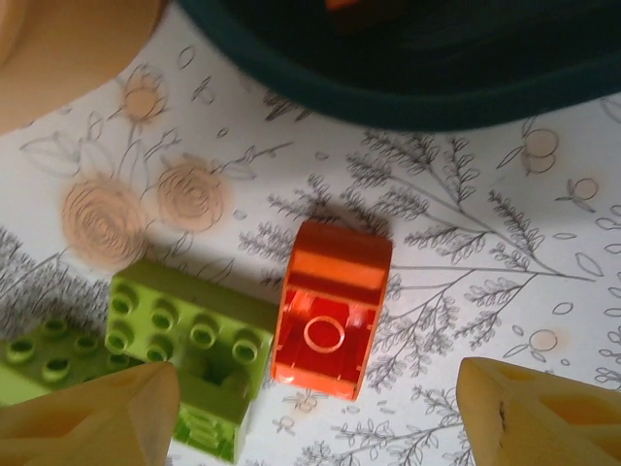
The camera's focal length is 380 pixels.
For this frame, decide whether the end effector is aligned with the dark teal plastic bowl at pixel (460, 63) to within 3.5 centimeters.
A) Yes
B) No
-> B
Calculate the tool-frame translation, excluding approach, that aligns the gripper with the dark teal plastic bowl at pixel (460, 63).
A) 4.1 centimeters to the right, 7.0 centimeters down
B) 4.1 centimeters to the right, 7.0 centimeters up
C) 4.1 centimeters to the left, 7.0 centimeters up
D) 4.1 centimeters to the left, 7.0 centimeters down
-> B
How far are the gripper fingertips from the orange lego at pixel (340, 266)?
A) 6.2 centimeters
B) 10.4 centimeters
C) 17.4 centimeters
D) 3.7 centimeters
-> D
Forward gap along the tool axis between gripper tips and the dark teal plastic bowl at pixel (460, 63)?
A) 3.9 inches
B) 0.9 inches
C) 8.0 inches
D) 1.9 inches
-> D
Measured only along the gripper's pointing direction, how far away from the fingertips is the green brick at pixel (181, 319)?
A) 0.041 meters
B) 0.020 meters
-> A
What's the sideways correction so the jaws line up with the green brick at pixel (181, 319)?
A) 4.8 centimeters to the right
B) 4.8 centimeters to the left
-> B
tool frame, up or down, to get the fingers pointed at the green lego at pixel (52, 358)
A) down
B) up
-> A
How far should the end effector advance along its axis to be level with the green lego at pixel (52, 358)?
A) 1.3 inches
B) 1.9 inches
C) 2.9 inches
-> B
